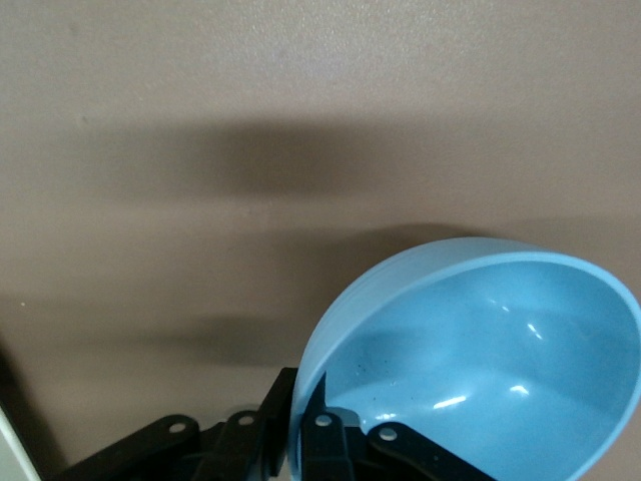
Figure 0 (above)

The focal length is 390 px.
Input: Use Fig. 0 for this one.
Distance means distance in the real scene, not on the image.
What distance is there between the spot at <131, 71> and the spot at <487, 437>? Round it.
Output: The Euclidean distance from the spot at <131, 71> to the spot at <487, 437> measures 21 centimeters.
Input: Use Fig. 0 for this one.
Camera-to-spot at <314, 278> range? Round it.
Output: The spot at <314, 278> is at a depth of 18 centimeters.
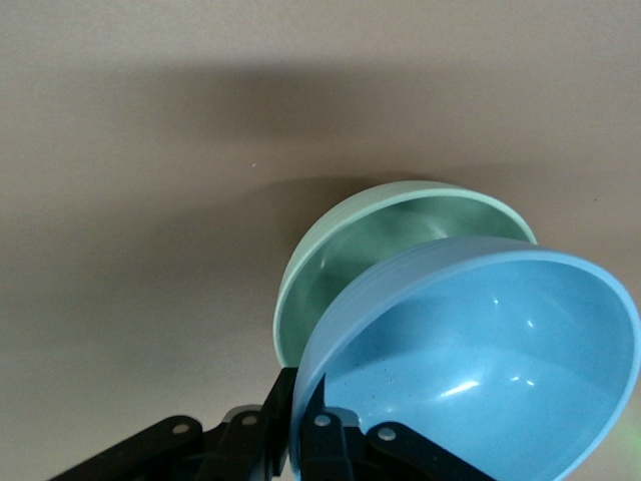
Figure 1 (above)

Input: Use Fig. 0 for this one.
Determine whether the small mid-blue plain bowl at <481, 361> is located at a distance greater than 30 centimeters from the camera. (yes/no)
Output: No.
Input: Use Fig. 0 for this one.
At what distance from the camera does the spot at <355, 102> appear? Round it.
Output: The spot at <355, 102> lies at roughly 15 centimeters from the camera.
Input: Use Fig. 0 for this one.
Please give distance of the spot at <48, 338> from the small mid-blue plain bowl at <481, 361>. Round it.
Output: Between the spot at <48, 338> and the small mid-blue plain bowl at <481, 361>, the distance is 21 centimeters.
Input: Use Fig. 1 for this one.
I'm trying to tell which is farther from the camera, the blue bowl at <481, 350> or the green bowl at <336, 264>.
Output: Seen from the camera, of the blue bowl at <481, 350> and the green bowl at <336, 264> the further one is the green bowl.
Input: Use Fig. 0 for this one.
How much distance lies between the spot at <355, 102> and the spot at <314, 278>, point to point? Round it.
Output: A straight line from the spot at <355, 102> to the spot at <314, 278> would be 8 centimeters long.
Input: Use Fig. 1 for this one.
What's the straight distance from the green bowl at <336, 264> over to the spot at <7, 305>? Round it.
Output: The straight-line distance between the green bowl at <336, 264> and the spot at <7, 305> is 18 centimeters.
